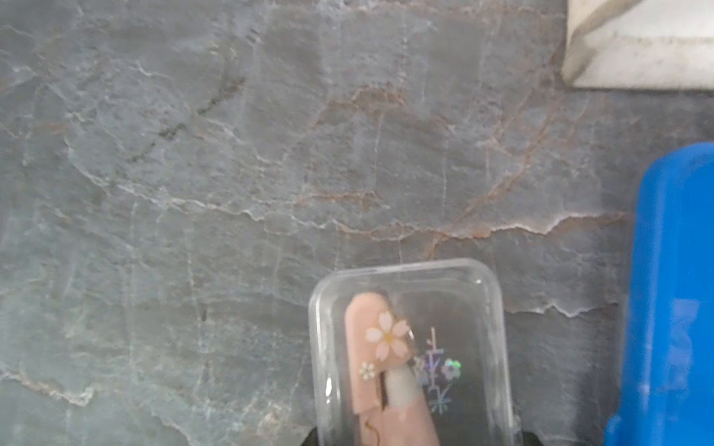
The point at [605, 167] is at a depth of 8.8cm.
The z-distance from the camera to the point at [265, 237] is 10.6cm.
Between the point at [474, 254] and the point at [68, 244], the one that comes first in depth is the point at [474, 254].
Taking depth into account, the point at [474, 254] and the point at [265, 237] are 5.6cm apart.
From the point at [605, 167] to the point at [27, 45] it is 16.1cm.
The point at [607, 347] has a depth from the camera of 8.5cm.
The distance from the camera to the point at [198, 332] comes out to 10.8cm.
